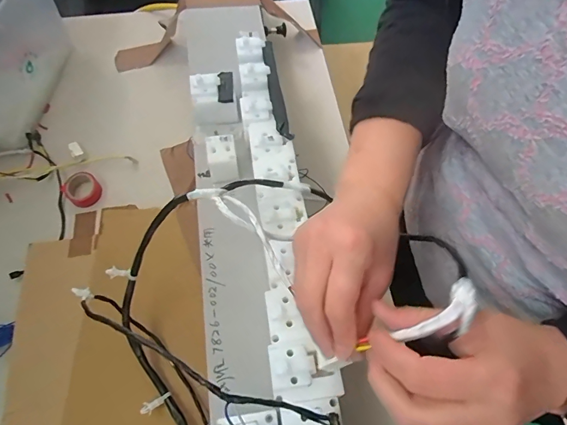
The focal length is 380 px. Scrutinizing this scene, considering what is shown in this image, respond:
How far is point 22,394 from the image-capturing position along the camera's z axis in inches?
15.13

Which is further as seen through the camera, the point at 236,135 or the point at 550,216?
the point at 236,135

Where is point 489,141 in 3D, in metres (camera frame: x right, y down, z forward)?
(0.126, -0.043, 0.234)

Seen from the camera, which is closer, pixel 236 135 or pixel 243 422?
pixel 243 422

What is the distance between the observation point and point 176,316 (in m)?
0.42

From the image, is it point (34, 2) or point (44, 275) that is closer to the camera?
point (44, 275)

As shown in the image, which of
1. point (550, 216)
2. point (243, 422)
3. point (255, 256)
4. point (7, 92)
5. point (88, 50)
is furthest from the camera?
point (88, 50)

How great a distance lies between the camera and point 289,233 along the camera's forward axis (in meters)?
0.36

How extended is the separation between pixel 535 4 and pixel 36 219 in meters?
0.66

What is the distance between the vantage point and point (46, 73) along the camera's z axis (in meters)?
0.57

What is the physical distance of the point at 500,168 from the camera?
0.24 m

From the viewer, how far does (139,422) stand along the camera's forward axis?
0.40 m

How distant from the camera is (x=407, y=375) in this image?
0.21 metres

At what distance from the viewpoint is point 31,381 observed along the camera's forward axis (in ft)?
1.29

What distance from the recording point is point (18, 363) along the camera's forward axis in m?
0.40

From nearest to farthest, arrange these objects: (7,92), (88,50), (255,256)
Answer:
1. (255,256)
2. (7,92)
3. (88,50)

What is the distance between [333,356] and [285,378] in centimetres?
5.1

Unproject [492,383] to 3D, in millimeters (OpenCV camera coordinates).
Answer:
(109, 89, 199)

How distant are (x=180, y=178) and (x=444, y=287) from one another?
35.3cm

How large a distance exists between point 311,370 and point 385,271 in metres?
0.10

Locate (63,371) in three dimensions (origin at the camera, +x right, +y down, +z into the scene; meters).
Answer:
(-0.232, 0.168, 0.402)

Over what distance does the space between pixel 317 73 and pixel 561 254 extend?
501 millimetres

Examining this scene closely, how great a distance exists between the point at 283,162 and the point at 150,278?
19.7cm
